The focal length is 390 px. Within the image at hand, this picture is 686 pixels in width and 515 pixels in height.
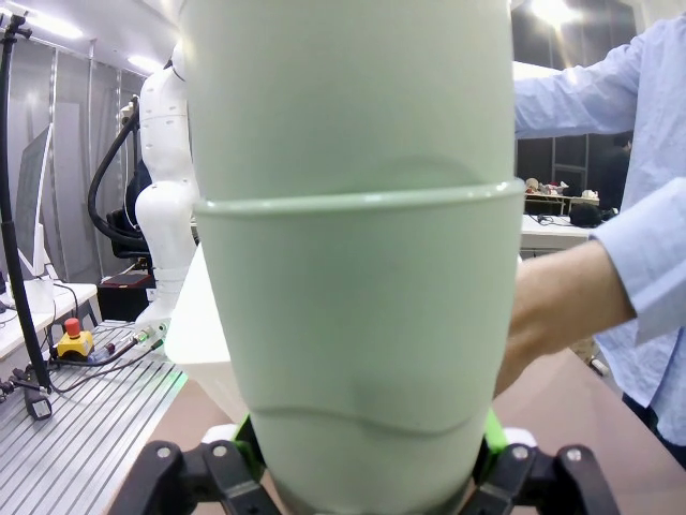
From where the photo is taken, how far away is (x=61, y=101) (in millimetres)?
2673

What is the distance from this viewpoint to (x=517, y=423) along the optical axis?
40.1cm

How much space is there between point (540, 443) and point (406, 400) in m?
0.395

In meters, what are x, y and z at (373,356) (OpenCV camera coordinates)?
(0.005, 0.015, 0.066)

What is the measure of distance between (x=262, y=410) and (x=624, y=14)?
24.388 feet

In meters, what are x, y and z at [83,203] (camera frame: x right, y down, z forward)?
(-2.666, -0.676, 3.265)

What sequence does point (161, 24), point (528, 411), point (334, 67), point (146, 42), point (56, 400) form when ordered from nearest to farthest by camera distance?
point (334, 67), point (528, 411), point (56, 400), point (161, 24), point (146, 42)

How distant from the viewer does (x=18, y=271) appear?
42.0 cm

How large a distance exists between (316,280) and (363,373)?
20 millimetres

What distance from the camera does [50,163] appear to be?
268.8 cm

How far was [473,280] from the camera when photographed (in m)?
0.065

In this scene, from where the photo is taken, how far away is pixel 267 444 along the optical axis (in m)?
0.087

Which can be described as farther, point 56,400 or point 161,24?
point 161,24

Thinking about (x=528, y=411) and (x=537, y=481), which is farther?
(x=528, y=411)

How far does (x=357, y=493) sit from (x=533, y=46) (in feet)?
21.327

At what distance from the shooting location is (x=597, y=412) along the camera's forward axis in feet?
1.288

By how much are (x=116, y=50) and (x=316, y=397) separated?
189.74 inches

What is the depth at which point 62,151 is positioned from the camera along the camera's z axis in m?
2.830

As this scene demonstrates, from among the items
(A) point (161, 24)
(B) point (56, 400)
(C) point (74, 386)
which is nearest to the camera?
(B) point (56, 400)

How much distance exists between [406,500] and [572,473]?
0.138 ft

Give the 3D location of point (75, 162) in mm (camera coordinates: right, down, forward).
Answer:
(-2648, -1055, 3045)

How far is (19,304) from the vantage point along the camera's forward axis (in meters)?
0.426

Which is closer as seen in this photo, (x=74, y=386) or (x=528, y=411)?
(x=528, y=411)
